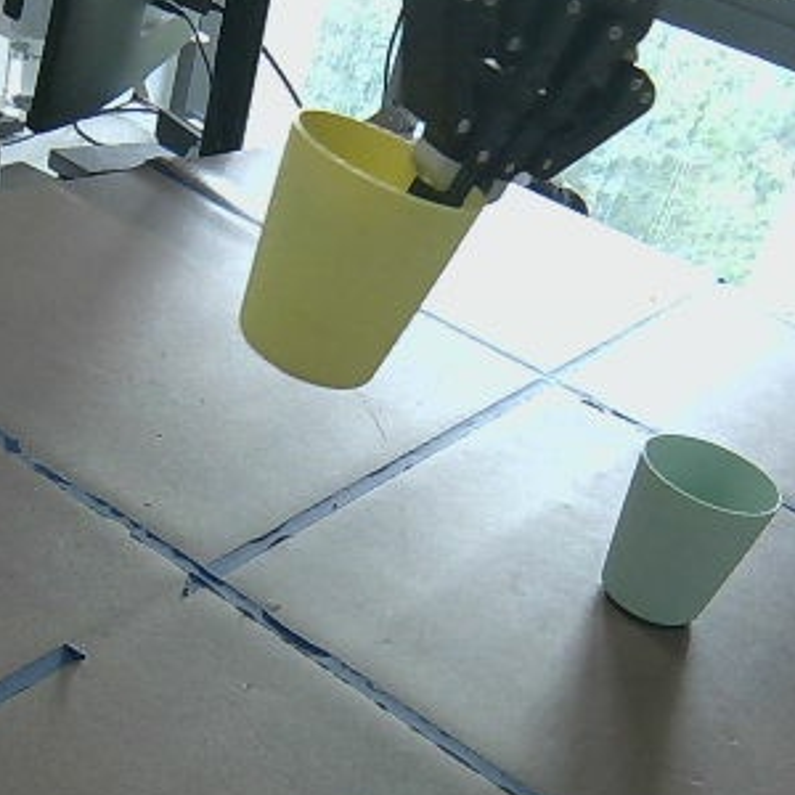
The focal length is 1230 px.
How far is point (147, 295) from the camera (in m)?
0.845
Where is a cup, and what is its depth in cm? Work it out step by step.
Position in the image: (698, 507)
Opposite edges: (641, 618), (725, 449)
Size in the image = √((725 - 641)² + (618 - 449)²) = 189 px
True size ≈ 10.3 cm
Depth = focal length × true size / size in the image = 1230 × 10.3 / 189 = 67.0 cm
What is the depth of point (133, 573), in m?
0.590
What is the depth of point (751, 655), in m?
0.666
